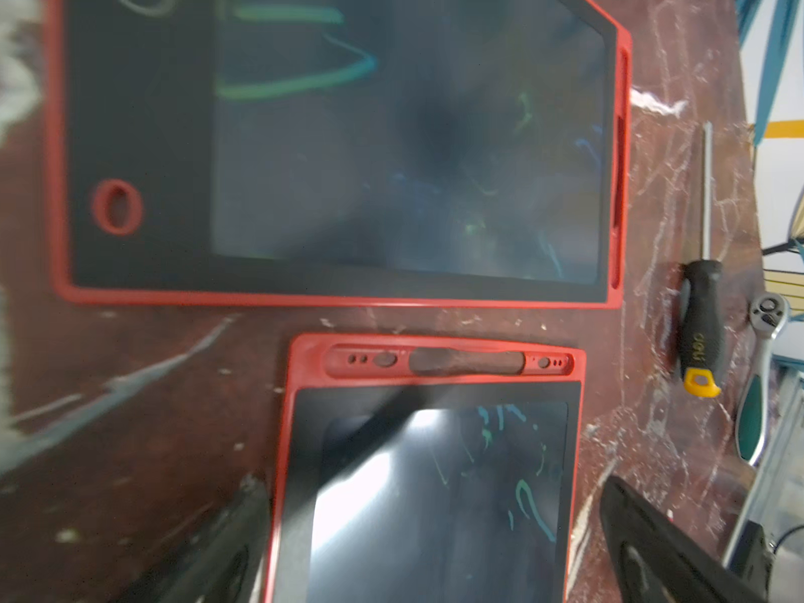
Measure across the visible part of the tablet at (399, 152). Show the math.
True size ≈ 23.1 cm
Edges: (46, 151), (627, 153)
Size in pixels = √((627 − 46)² + (153 − 151)²) = 581 px
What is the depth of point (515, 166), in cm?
14.5
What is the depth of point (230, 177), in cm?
8.9
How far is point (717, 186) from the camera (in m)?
0.275
